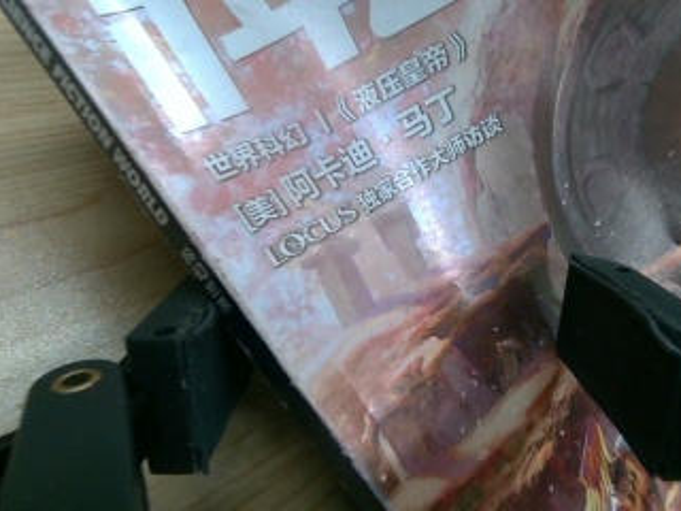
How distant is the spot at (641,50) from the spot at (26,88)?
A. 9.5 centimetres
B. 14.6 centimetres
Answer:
B. 14.6 centimetres
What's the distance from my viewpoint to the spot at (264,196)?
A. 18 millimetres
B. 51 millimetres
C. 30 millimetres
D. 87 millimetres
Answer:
D. 87 millimetres
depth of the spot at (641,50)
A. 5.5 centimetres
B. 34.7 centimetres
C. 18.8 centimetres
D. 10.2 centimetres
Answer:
D. 10.2 centimetres
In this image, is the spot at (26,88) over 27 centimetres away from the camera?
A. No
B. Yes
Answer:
A. No
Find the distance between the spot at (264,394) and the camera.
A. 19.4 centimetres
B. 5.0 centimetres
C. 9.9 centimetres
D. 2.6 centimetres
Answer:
C. 9.9 centimetres
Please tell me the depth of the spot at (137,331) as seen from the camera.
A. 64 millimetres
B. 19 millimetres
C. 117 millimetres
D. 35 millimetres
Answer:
A. 64 millimetres
